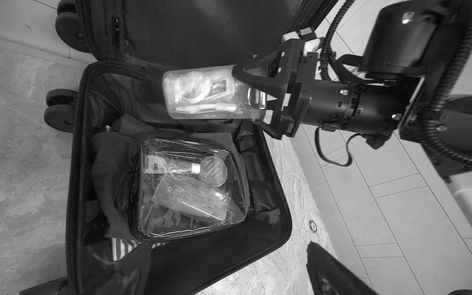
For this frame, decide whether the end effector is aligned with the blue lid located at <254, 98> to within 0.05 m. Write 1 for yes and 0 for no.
0

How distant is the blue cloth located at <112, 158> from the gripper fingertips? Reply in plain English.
Roughly 0.214 m.

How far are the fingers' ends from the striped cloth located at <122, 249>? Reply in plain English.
It measures 0.180 m.

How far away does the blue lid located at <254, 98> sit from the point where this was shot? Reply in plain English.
It's about 0.211 m away.

